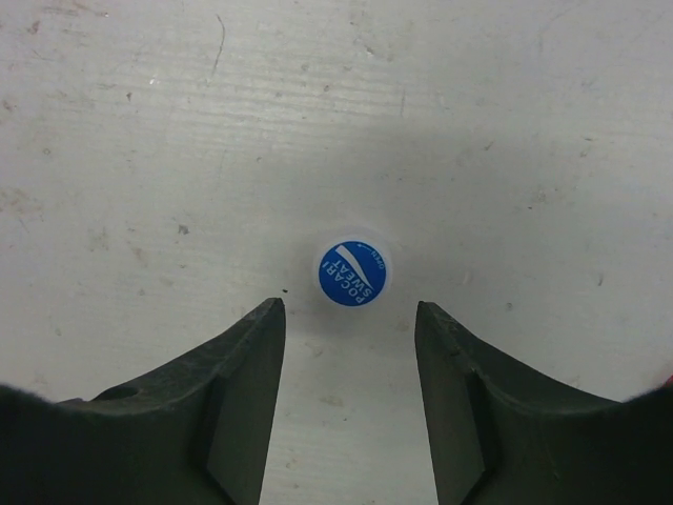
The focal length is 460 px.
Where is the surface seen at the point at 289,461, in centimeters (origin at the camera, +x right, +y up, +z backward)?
(-2.0, -9.2, -20.1)

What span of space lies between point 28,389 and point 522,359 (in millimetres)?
208

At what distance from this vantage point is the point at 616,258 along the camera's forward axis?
0.18 m

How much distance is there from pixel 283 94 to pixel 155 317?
0.10 meters

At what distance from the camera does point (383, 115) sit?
0.17m

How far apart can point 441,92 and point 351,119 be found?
34 mm

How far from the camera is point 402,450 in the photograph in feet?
0.65

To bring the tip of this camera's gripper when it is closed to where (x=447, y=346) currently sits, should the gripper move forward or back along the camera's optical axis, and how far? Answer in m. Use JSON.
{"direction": "back", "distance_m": 0.049}

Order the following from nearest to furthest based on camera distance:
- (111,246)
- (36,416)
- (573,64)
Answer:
(36,416)
(573,64)
(111,246)

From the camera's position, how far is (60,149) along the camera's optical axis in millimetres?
174

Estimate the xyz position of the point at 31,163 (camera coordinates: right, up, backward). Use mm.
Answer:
(-115, 33, -176)

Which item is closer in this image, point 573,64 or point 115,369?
point 573,64

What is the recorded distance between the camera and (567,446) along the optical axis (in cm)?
4.7

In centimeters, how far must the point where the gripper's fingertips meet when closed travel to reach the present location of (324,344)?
4.5

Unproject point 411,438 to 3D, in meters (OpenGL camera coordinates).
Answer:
(0.033, -0.081, -0.197)

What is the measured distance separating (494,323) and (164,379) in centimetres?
13.8

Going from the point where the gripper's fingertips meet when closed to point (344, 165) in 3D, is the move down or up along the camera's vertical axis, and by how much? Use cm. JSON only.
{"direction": "up", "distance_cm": 5.1}

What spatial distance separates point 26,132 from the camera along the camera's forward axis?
0.17 meters

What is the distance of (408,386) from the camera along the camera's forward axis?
0.628 feet

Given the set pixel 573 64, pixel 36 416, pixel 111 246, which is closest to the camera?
pixel 36 416

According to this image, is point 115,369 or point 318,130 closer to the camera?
point 318,130

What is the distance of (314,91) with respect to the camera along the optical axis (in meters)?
0.17

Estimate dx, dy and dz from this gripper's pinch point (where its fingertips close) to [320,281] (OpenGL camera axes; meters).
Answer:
(-0.010, 0.007, -0.018)

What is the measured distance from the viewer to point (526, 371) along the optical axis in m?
0.09

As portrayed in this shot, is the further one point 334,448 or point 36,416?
point 334,448

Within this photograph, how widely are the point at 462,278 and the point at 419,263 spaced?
1.8cm

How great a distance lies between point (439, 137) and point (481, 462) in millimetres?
124
